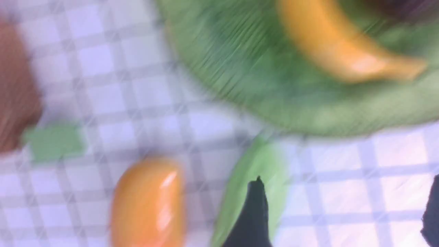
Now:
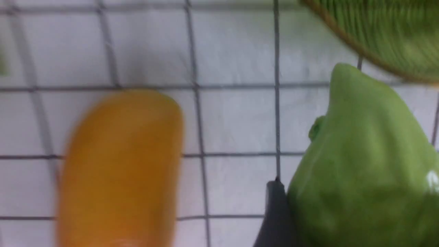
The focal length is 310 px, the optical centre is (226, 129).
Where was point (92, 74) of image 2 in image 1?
[129, 150]
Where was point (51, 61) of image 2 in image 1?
[108, 145]
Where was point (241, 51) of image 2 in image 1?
[209, 130]
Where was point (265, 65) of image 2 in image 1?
[224, 136]
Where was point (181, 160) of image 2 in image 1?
[184, 195]
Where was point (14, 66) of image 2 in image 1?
[90, 149]
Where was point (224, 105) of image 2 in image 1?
[204, 161]
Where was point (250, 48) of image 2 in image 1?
[213, 127]
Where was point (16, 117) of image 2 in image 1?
[94, 176]
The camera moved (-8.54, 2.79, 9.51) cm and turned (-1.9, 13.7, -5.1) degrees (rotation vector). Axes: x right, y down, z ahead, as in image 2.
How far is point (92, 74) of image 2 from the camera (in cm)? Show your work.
In image 1: (129, 150)
Lens distortion: small
Without the rotation = (129, 150) rotated by (1.9, -13.7, 5.1) degrees = (38, 128)
Disparity in x = 38 - 92 = -54 px
Pixels from centre = 38 - 226 = -188 px
Depth = (focal length × move right - pixels from centre × move ahead) / disparity = (310 × (-8.54) - (-188) × 9.51) / (-54) = (-2647.4 - (-1787.88)) / (-54) = -859.52 / (-54) = 15.9 cm
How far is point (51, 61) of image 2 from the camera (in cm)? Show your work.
In image 1: (108, 145)
Lens distortion: small
Without the rotation = (108, 145) rotated by (1.9, -13.7, 5.1) degrees = (12, 121)
Disparity in y = 121 - 61 = 60 px
Pixels from centre = 121 - 129 = -8 px
Depth = (focal length × move down - pixels from centre × move ahead) / disparity = (310 × 2.79 - (-8) × 9.51) / 60 = (864.9 - (-76.08)) / 60 = 940.98 / 60 = 15.7 cm
